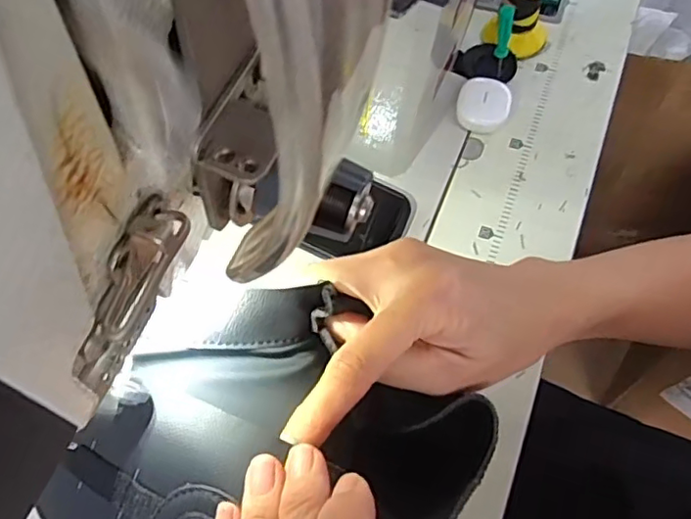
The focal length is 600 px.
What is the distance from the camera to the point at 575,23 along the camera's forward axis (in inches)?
23.36

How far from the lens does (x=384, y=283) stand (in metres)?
0.247

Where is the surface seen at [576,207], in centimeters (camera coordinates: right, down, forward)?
(19.1, -4.3, 49.1)

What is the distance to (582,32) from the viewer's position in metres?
0.589

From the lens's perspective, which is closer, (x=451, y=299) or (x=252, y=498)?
(x=252, y=498)

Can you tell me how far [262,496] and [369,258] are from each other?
0.102 metres

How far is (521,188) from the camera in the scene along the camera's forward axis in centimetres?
50.7

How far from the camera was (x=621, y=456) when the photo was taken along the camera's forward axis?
1.711ft

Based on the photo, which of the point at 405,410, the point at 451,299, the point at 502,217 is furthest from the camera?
the point at 502,217

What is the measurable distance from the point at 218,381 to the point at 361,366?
0.064 meters

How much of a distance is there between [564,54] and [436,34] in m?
0.129

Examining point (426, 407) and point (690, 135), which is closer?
point (426, 407)

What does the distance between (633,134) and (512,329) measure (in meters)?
0.591

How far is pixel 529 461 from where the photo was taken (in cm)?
53.6

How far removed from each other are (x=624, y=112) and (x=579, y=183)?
0.268 meters

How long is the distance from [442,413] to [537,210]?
0.945 ft

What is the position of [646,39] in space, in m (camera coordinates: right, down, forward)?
(0.431, -0.315, 0.853)

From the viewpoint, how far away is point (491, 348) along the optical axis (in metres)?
0.250

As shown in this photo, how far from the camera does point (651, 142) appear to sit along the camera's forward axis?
74.7 cm

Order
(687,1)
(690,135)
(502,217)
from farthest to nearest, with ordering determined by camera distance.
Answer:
(687,1) → (690,135) → (502,217)

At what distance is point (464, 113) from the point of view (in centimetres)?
52.9

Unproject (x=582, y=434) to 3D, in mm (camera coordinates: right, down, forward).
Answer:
(211, 156, 531)

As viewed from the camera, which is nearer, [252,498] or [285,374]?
[252,498]
